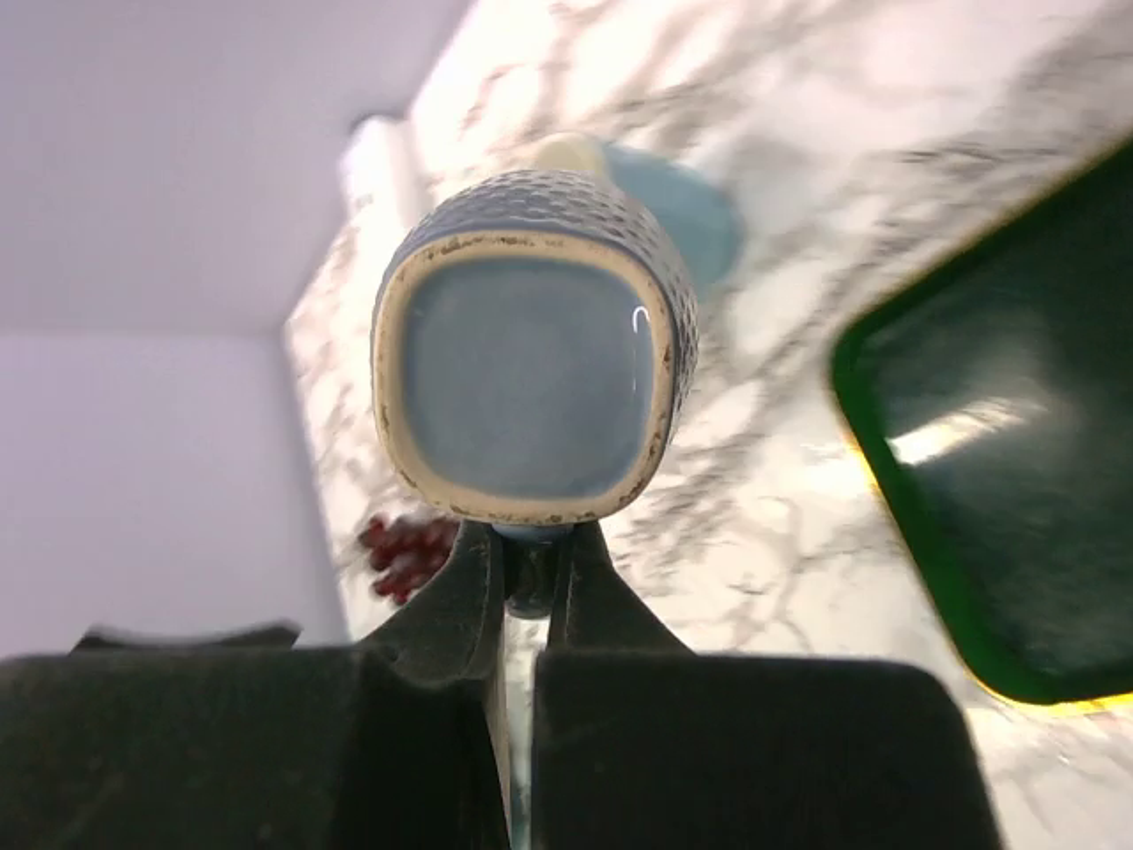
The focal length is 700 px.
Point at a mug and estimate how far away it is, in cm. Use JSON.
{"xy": [533, 344], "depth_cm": 9.3}
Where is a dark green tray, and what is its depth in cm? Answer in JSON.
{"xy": [985, 381], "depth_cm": 29.6}
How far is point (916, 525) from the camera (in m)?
0.32
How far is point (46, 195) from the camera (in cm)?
64.7
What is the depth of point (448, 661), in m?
0.07
